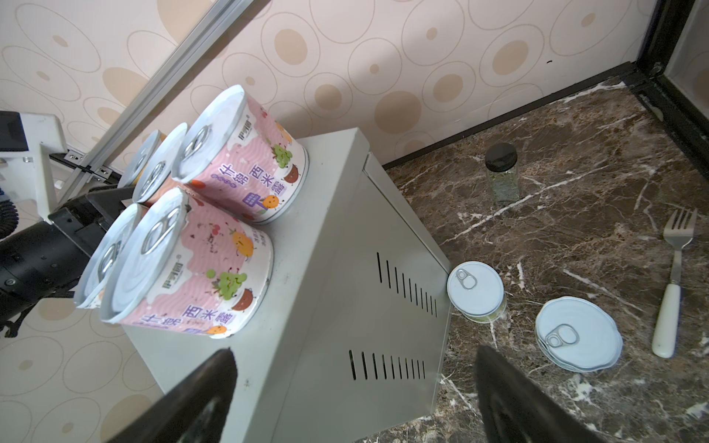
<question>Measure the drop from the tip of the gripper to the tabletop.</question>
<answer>14.5 inches</answer>
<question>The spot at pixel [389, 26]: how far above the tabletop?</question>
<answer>10.0 inches</answer>
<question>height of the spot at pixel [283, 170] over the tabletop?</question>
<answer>14.6 inches</answer>
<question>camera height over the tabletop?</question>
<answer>18.0 inches</answer>
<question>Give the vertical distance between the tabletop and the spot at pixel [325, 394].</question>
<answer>11.5 inches</answer>
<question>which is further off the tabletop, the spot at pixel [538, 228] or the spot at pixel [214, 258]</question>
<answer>the spot at pixel [214, 258]</answer>
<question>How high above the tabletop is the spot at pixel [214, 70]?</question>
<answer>14.4 inches</answer>
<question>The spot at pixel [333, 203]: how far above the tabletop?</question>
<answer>13.6 inches</answer>
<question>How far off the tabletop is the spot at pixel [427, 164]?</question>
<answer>0.0 inches</answer>
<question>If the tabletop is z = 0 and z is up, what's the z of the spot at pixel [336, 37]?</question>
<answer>11.3 inches</answer>
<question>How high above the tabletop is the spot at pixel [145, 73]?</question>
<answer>17.2 inches</answer>
